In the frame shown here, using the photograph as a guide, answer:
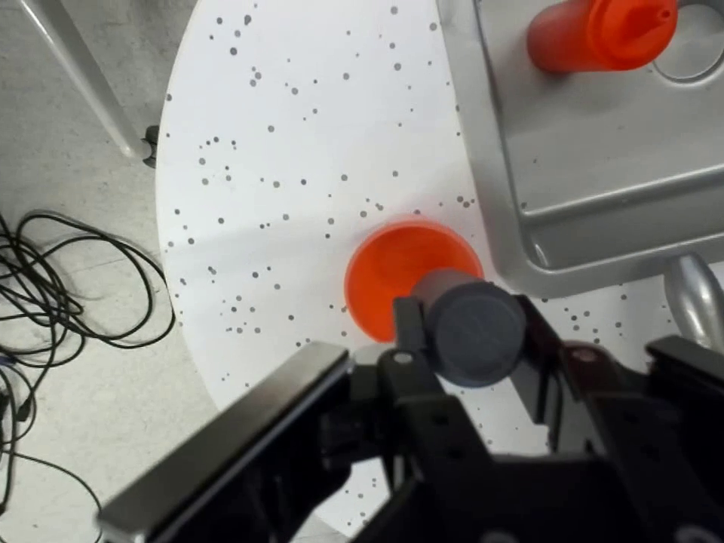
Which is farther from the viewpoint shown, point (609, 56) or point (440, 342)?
point (609, 56)

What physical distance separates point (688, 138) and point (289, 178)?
0.670 ft

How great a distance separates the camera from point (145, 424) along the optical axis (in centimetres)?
102.6

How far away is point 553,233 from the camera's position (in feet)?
0.899

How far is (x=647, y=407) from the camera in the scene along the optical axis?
101 millimetres

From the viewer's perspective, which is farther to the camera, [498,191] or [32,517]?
[32,517]

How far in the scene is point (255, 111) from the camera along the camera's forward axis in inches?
9.70

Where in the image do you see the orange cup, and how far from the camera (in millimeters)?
(385, 275), 234 millimeters

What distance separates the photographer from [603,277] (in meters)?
0.237

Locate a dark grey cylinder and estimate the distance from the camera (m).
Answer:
[479,336], 0.148 m

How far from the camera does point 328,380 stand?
0.115m

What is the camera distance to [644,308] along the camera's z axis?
0.246m

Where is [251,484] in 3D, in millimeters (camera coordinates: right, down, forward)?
(-18, 35, 90)

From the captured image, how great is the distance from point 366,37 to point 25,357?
100.9 centimetres

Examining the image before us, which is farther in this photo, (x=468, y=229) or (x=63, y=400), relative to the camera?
(x=63, y=400)

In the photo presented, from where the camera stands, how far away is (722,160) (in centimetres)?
28.0

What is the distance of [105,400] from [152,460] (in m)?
0.144

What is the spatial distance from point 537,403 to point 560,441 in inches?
0.63

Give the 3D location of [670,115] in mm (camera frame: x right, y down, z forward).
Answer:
(158, -80, 279)
